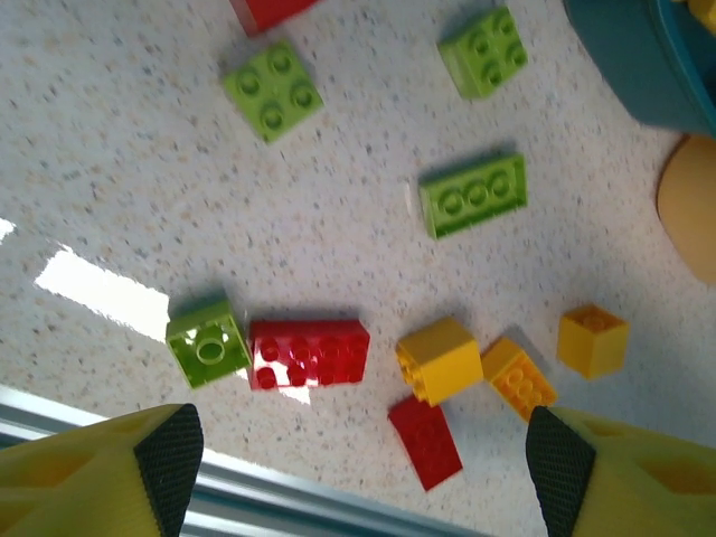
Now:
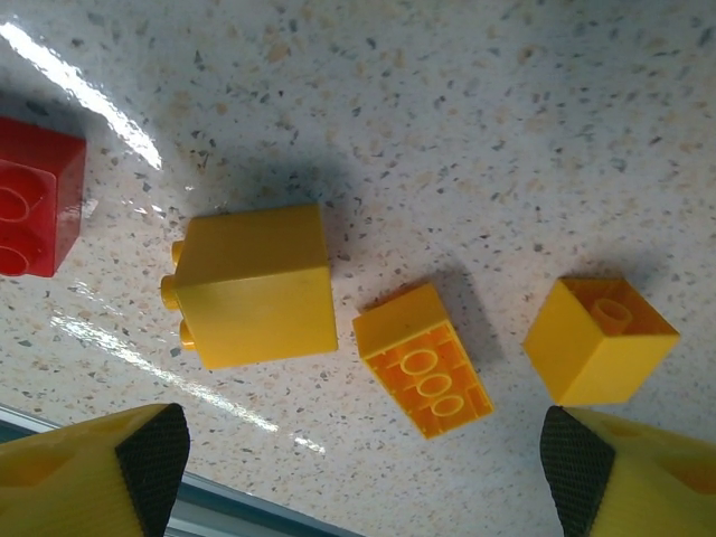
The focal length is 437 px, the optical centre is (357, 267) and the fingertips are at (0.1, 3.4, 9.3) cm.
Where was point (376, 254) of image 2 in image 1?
[476, 331]
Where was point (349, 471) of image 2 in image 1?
[484, 478]
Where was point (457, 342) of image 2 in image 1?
[530, 361]
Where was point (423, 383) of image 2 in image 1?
[519, 389]
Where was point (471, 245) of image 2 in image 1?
[516, 312]
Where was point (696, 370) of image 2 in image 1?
[656, 344]
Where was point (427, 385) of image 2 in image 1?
[521, 390]
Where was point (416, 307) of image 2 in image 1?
[504, 349]
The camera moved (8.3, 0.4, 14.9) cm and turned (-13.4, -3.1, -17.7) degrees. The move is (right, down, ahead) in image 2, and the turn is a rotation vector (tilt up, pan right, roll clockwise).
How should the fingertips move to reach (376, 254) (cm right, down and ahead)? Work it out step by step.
Match in image 1: (476, 331)
Lens distortion: small
Without the rotation = (476, 331) rotated by (13.4, 3.1, 17.7) degrees = (490, 267)
Shift in x = 490 - 376 = 114 px
Pixels from centre = 490 - 357 = 133 px
Depth = (focal length * move right - pixels from centre * move ahead) / shift = (437 * 8.3 - 133 * 14.9) / 114 = (3627.1 - 1981.7) / 114 = 1645.4 / 114 = 14.4 cm
Right of the camera = (x - centre x) * depth / focal length = (376 - 357) * 14.4 / 437 = 0.6 cm
Down from the camera = (y - centre y) * depth / focal length = (254 - 267) * 14.4 / 437 = -0.4 cm
From the fingertips = (right, down, depth) - fingertips = (0.6, -0.4, 14.4) - (0.1, 3.4, 9.3) = (0.5, -3.8, 5.1) cm
Between the fingers? no
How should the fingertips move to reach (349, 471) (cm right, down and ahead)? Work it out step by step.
Match in image 1: (484, 478)
Lens distortion: small
Without the rotation = (484, 478) rotated by (13.4, 3.1, 17.7) degrees = (447, 395)
Shift in x = 447 - 349 = 98 px
Pixels from centre = 447 - 357 = 90 px
Depth = (focal length * move right - pixels from centre * move ahead) / shift = (437 * 8.3 - 90 * 14.9) / 98 = (3627.1 - 1341) / 98 = 2286.1 / 98 = 23.3 cm
Right of the camera = (x - centre x) * depth / focal length = (349 - 357) * 23.3 / 437 = -0.4 cm
Down from the camera = (y - centre y) * depth / focal length = (471 - 267) * 23.3 / 437 = 10.9 cm
From the fingertips = (right, down, depth) - fingertips = (-0.4, 10.9, 23.3) - (0.1, 3.4, 9.3) = (-0.5, 7.5, 14.0) cm
Between the fingers? no
